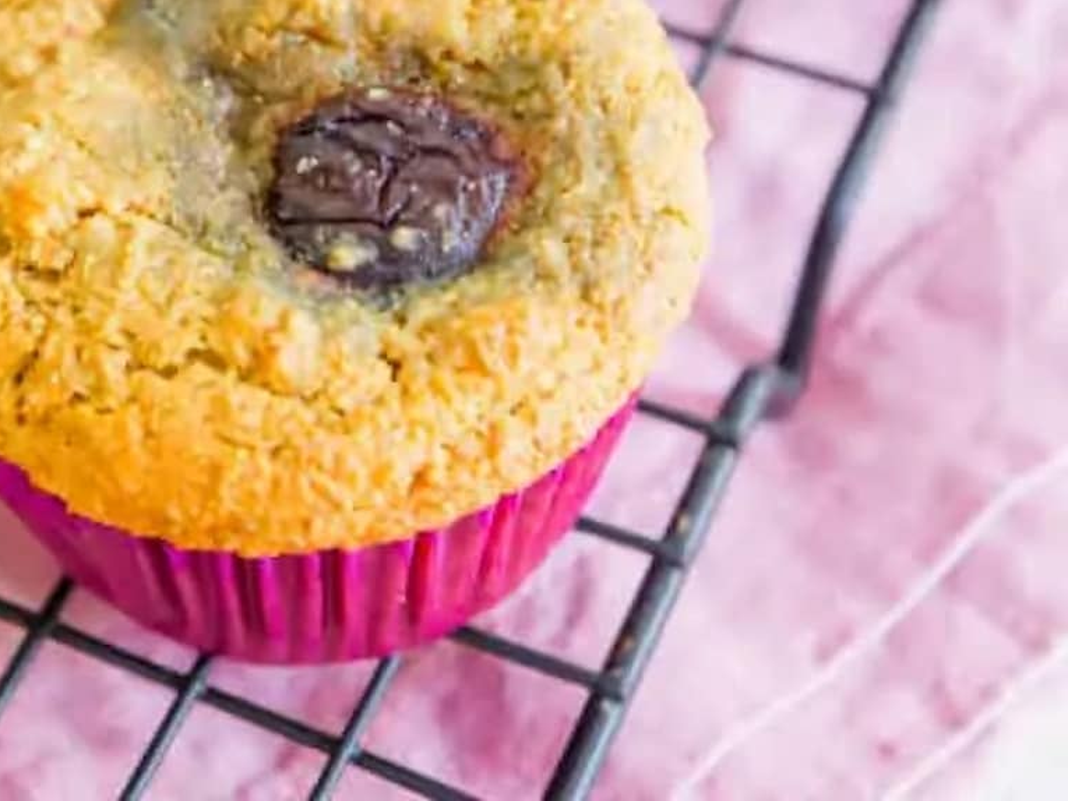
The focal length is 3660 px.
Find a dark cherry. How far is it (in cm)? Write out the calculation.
Position in the image: (390, 187)
Endpoints: (265, 200), (521, 180)
Apparent size = √((521 - 265)² + (200 - 180)²) = 257 px
Physical size ≈ 2.2 cm
Depth = focal length · physical size / apparent size = 3660 · 2.2 / 257 = 31.3 cm
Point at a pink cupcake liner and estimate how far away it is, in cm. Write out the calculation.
Position in the image: (307, 582)
Endpoints: (31, 532), (539, 561)
Apparent size = √((539 - 31)² + (561 - 532)²) = 509 px
Physical size ≈ 4.3 cm
Depth = focal length · physical size / apparent size = 3660 · 4.3 / 509 = 30.9 cm
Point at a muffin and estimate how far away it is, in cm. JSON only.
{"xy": [289, 250], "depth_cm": 31.1}
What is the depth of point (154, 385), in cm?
30.1
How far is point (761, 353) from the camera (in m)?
0.35
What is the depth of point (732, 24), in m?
0.38
